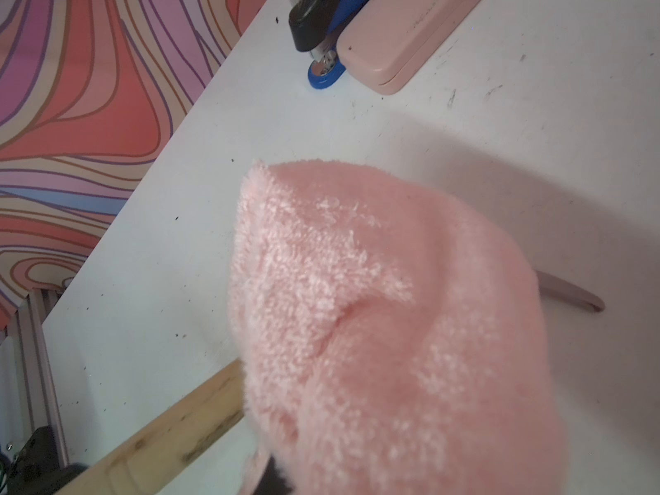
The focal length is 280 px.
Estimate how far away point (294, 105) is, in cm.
29.9
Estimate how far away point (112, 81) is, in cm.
36.6
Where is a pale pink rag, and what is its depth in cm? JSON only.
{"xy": [386, 310], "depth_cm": 6.5}
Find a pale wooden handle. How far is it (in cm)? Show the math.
Pixel: (149, 459)
Edge pixels: (147, 425), (181, 470)
Apparent size = √((181 − 147)² + (470 − 425)²) = 56 px
True size ≈ 2.3 cm
Depth = focal length × true size / apparent size = 280 × 2.3 / 56 = 11.5 cm
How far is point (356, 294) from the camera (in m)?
0.068
